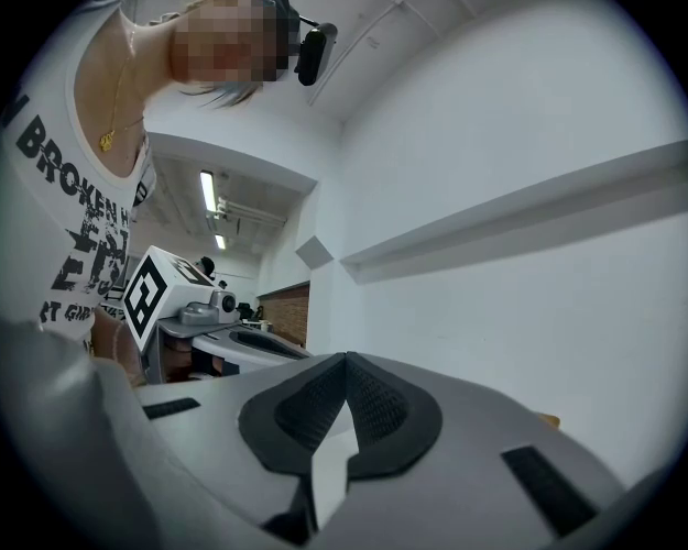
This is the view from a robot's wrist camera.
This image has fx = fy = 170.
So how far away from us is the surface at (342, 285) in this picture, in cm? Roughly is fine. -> 116
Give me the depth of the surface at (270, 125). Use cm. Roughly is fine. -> 114
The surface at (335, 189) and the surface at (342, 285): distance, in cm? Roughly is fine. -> 81
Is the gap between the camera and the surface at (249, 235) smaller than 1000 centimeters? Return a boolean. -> true
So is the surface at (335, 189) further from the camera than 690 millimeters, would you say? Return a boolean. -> true
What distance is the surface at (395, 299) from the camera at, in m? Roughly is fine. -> 0.90
